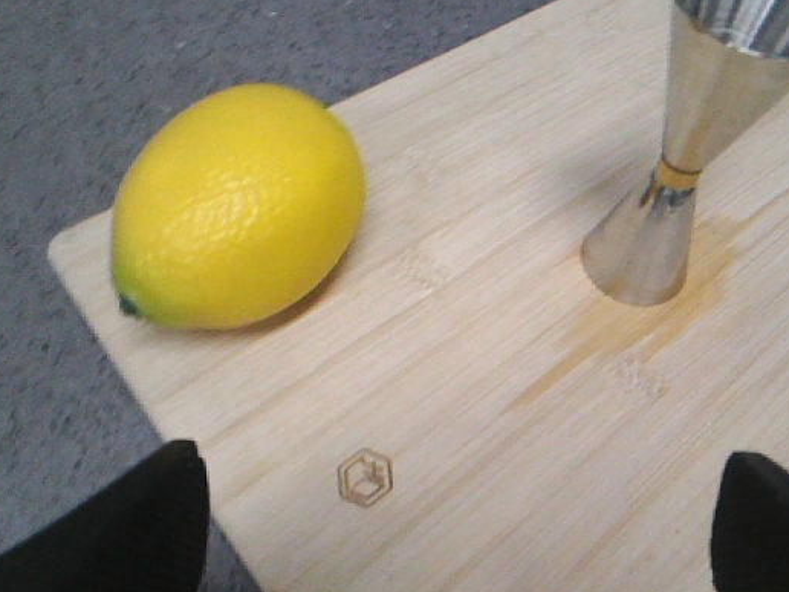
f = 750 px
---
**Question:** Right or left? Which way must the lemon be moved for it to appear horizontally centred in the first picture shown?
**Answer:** Right.

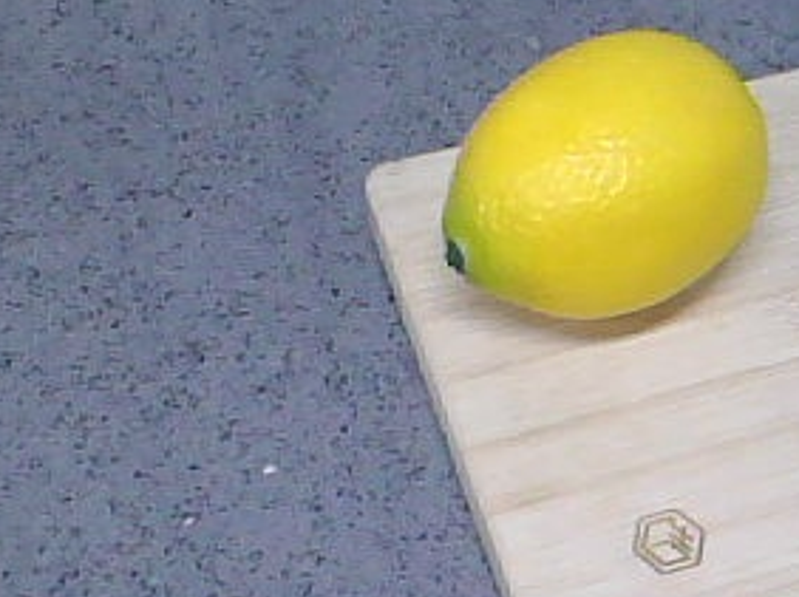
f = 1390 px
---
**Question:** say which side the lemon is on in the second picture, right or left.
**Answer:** Right.

